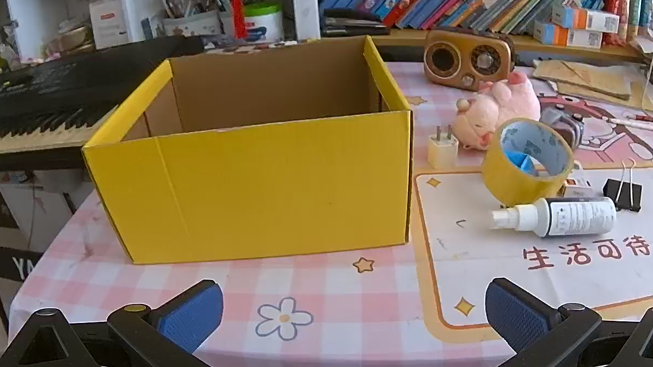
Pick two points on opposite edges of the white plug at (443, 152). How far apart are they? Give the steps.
Actual span ~ 3.7 cm
Opposite edges: (443, 135), (443, 170)
Apparent span = 170 - 135 = 35 px
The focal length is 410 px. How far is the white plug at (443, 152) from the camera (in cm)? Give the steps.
Distance = focal length * actual span / apparent span = 410 * 3.7 / 35 = 43.3 cm
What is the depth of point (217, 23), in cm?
84.8
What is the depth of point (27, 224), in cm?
108.8
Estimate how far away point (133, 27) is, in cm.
77.1
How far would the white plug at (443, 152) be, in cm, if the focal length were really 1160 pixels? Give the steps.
Distance = focal length * actual span / apparent span = 1160 * 3.7 / 35 = 122.6 cm
